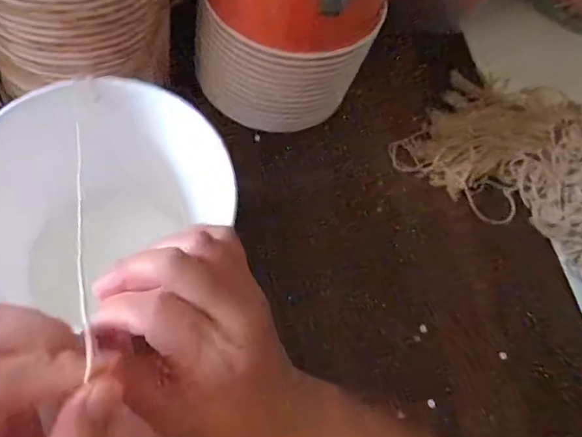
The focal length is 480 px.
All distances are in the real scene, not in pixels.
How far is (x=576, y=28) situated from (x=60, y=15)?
60.8 centimetres

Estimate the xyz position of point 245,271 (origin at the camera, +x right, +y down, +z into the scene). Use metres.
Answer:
(-0.026, 0.025, 0.243)

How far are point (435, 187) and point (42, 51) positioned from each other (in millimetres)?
374

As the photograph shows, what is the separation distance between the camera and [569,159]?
0.487 metres

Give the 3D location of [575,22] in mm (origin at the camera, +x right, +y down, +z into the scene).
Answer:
(331, -244, 631)

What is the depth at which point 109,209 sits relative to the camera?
1.091 feet

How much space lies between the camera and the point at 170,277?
8.28 inches

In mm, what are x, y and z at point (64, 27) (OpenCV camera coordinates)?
(-166, -140, 308)

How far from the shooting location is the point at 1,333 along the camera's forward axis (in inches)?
6.16

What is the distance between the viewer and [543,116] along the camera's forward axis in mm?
510

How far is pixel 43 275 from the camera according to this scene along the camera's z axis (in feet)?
0.962

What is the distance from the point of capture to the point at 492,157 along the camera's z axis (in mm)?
493

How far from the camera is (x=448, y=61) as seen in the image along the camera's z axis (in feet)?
1.738

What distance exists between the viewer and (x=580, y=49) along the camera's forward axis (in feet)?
2.128
